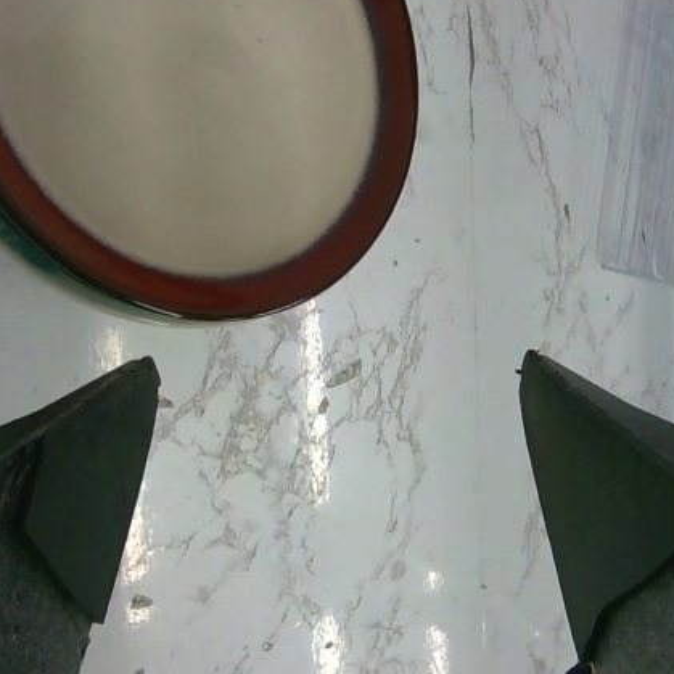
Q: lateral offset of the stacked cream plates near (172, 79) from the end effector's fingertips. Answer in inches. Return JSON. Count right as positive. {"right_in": -2.5}
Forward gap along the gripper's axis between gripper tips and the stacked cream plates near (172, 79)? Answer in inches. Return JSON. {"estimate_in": 5.3}
